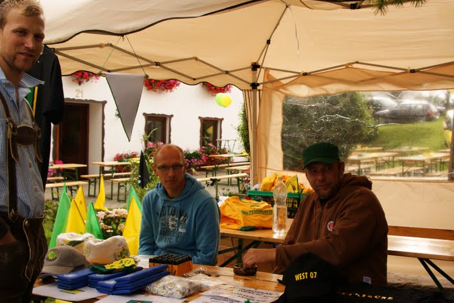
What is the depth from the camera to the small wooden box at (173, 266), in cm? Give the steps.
Edge pixels: (148, 262), (192, 267)
True span across the line of sight ~ 25.3 cm
Span in pixels = sqrt((192 - 148)**2 + (267 - 262)**2) = 44 px
Focal length ~ 520 px
Depth = focal length * true span / span in pixels = 520 * 25.3 / 44 = 299.0 cm
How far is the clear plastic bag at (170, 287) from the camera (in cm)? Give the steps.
Edge pixels: (150, 283), (200, 291)
True span across the line of sight ~ 25.7 cm
Span in pixels = sqrt((200 - 150)**2 + (291 - 283)**2) = 51 px
Depth = focal length * true span / span in pixels = 520 * 25.7 / 51 = 262.0 cm
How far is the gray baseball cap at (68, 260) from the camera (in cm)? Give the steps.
Edge pixels: (41, 272), (88, 263)
True span across the line of sight ~ 26.9 cm
Span in pixels = sqrt((88 - 41)**2 + (272 - 263)**2) = 48 px
Depth = focal length * true span / span in pixels = 520 * 26.9 / 48 = 291.4 cm
